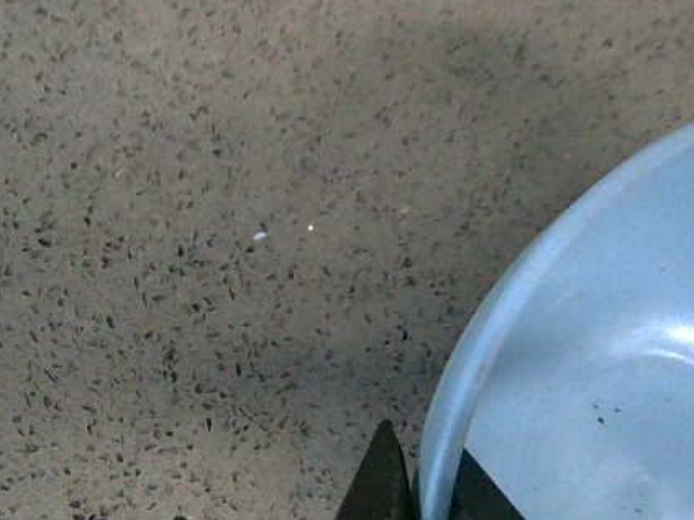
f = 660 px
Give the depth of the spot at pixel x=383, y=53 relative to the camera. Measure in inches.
7.2in.
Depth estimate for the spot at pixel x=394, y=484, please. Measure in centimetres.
7.9cm.
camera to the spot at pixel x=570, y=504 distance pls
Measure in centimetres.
12.8cm.
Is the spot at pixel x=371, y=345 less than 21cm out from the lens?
Yes.
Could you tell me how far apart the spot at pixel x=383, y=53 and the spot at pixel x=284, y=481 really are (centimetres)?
11.5cm.
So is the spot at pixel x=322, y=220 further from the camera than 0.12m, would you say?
Yes.
